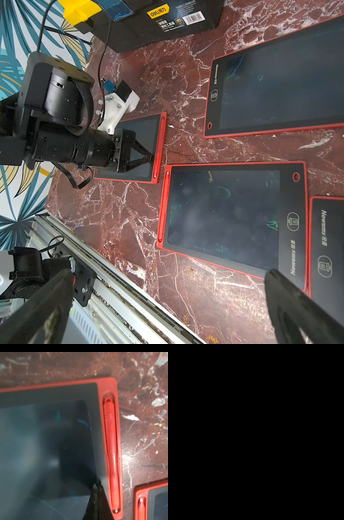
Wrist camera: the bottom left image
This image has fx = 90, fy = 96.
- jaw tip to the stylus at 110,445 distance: 4.5 cm
